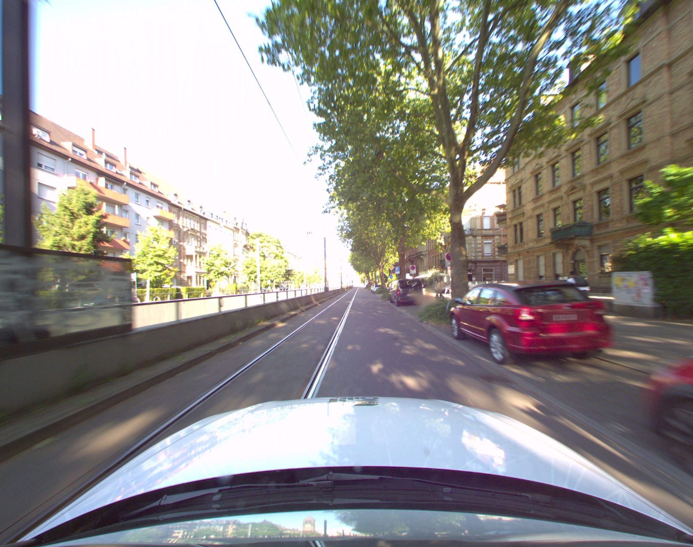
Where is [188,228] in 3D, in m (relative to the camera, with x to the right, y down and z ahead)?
(-28.58, -7.95, 55.68)

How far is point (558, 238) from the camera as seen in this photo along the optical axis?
22342mm

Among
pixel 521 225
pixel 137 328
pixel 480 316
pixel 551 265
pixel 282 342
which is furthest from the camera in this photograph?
pixel 521 225

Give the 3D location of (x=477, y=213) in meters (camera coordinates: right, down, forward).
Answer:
(19.85, -8.91, 46.07)

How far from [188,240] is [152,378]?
55931 millimetres

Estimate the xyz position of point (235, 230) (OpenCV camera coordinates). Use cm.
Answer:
(-2737, -1027, 7584)

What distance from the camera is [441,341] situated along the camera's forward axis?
27.8 feet

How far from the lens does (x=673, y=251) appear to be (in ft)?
29.5

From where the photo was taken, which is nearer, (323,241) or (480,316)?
(480,316)

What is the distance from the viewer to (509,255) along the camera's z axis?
105 ft

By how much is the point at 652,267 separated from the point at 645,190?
2.38 m

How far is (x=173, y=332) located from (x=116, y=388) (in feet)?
6.59

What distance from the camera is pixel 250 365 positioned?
6.60m

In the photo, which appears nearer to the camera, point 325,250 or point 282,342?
point 282,342

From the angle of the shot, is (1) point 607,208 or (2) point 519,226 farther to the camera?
(2) point 519,226

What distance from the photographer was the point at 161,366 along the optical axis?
5658 millimetres

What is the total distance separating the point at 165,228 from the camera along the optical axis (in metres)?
48.8

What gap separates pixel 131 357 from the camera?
4.93 m

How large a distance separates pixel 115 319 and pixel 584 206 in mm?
26392

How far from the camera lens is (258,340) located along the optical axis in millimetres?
9430

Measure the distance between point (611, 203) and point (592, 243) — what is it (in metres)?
2.81

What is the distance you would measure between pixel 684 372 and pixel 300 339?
8.54 metres

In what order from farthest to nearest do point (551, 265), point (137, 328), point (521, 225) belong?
point (521, 225), point (551, 265), point (137, 328)
